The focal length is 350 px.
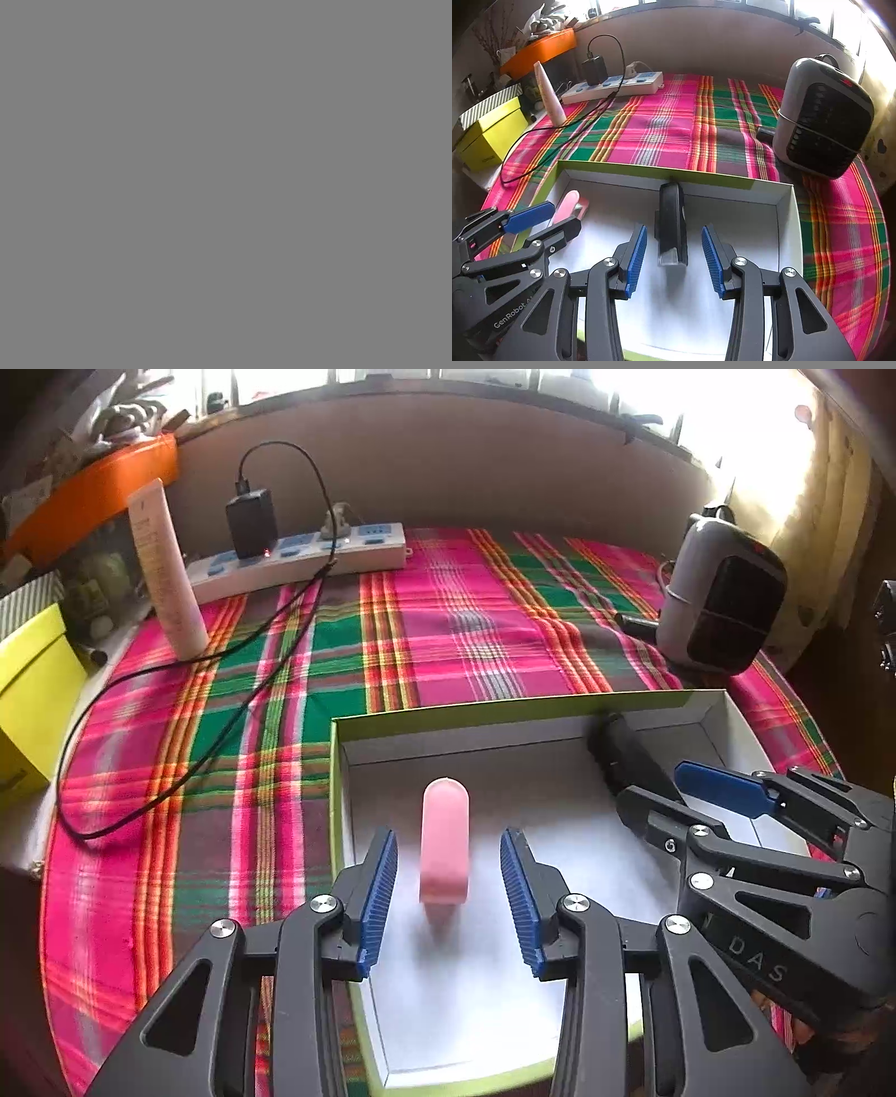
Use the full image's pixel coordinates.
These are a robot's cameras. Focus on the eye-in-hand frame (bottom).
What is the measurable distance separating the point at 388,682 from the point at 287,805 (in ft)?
0.305

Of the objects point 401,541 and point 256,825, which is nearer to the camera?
point 256,825

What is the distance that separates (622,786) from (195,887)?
213 mm

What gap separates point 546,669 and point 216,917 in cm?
23.6

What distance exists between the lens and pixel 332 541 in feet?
0.855

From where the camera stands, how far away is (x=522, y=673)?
214 mm

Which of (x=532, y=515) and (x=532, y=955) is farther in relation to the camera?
(x=532, y=515)

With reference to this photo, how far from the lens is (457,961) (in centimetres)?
11.7

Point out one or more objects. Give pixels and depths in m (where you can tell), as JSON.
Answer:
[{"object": "white power strip", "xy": [297, 556], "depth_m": 0.263}, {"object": "cream tube", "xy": [166, 570]}, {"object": "yellow-green box", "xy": [28, 698]}, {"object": "black charger", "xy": [253, 520], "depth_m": 0.236}]

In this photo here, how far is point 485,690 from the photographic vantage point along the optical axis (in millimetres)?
201

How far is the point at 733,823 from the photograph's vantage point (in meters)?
0.157

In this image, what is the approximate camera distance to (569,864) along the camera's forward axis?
0.144 m

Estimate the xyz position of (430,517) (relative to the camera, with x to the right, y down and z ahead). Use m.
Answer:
(-0.025, -0.334, 0.415)

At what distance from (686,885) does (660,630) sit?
23.4cm

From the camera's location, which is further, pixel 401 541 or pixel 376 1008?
pixel 401 541

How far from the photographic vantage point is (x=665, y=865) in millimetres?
143

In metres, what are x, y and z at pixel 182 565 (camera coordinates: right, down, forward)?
(-0.188, -0.130, 0.163)

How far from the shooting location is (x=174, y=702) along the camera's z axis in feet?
0.607
